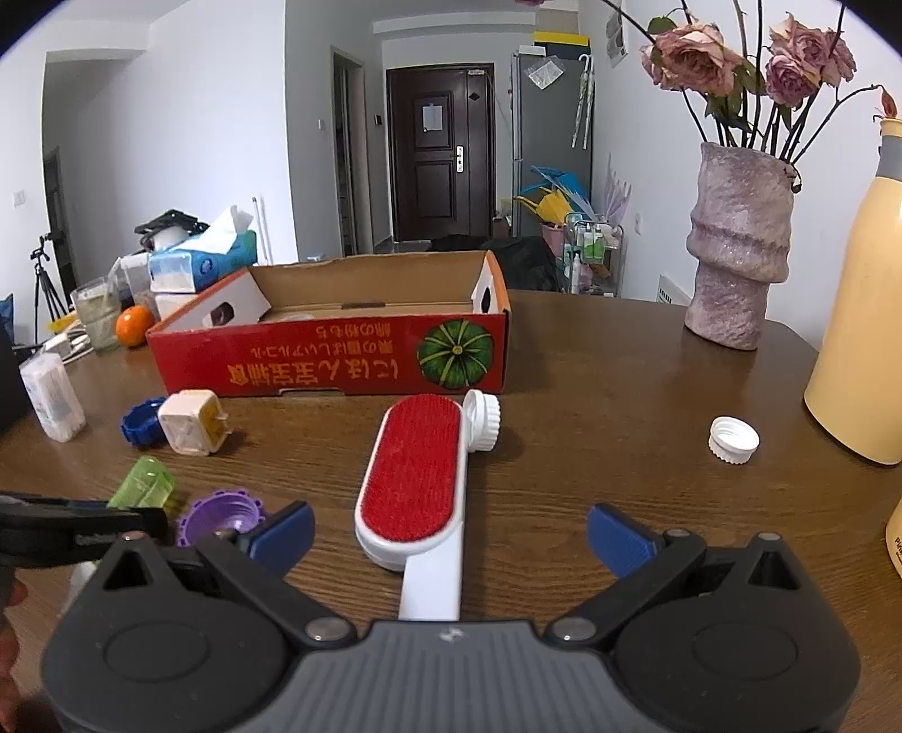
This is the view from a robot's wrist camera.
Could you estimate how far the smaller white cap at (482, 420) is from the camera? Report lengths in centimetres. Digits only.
25.3
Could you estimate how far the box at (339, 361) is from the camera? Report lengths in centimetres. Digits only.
32.0
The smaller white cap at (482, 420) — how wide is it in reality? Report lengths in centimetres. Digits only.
2.3
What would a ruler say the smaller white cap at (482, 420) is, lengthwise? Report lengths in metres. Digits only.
0.038
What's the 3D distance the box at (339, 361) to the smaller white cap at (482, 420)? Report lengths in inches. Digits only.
5.3
